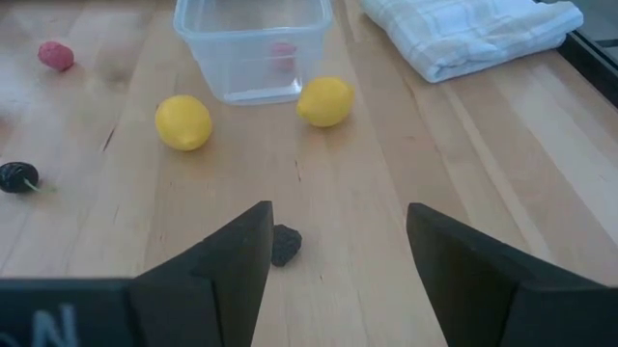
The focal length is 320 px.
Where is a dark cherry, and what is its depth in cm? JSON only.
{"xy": [17, 177], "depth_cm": 23.5}
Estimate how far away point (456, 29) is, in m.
0.317
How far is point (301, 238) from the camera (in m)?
0.214
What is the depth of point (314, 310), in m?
0.195
